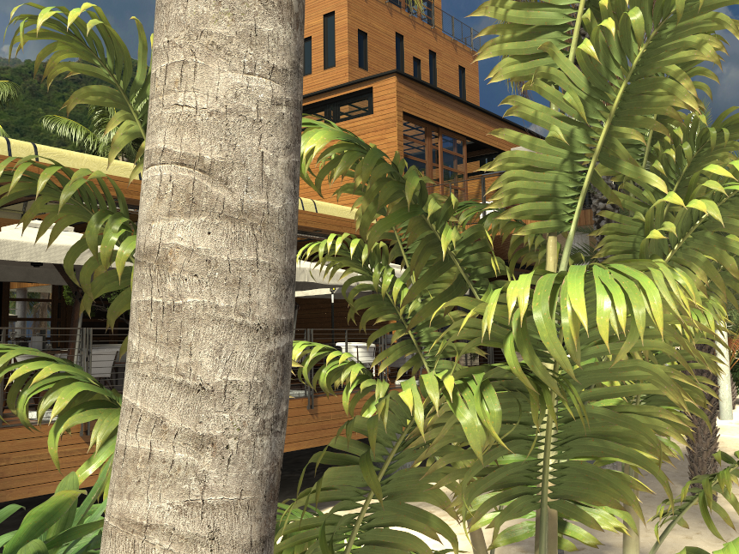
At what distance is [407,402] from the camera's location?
8.28 feet

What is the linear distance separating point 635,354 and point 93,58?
2.87 m

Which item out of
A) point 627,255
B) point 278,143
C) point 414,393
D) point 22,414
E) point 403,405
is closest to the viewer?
point 278,143

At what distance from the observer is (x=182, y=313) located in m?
1.75

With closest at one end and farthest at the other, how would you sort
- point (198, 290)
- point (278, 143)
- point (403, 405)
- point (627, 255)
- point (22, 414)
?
1. point (198, 290)
2. point (278, 143)
3. point (403, 405)
4. point (22, 414)
5. point (627, 255)

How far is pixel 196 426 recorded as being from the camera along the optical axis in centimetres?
173

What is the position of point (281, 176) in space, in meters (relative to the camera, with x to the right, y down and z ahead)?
(-0.22, -0.25, 1.87)

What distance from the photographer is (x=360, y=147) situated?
321 centimetres

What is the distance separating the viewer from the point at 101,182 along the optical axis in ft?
9.95

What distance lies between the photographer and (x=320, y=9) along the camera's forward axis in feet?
100

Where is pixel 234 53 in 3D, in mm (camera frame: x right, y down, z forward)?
(-323, -536, 1822)

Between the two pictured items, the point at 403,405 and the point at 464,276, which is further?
the point at 464,276

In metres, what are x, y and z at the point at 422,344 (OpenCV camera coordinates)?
(0.38, 0.48, 5.47)

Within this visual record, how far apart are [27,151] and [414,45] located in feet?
80.2

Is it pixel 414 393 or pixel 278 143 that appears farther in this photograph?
pixel 414 393

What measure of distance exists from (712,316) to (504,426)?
2192 mm

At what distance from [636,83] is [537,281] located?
167cm

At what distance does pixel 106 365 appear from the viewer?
9.67m

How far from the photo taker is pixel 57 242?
8.25 metres

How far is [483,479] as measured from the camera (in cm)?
297

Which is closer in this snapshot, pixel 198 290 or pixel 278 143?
pixel 198 290

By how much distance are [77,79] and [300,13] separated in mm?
40951

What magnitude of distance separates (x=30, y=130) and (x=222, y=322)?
3928 cm
